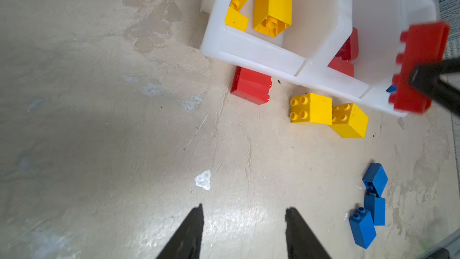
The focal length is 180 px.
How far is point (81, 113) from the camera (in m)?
0.14
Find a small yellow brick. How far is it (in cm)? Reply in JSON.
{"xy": [272, 16], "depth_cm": 19.2}
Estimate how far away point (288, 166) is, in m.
0.22
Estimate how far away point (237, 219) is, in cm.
18.6
